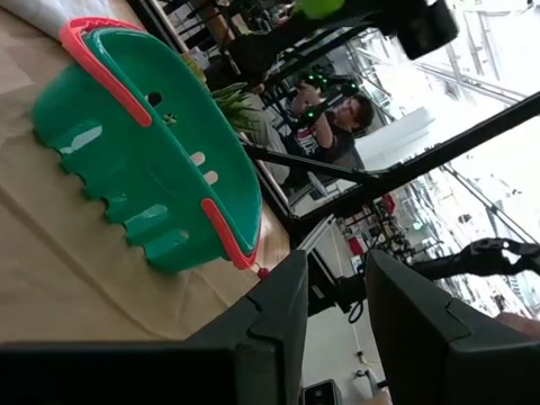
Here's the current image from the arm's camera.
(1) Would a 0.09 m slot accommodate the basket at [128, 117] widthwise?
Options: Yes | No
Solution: No
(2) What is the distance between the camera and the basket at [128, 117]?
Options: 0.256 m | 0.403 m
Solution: 0.256 m
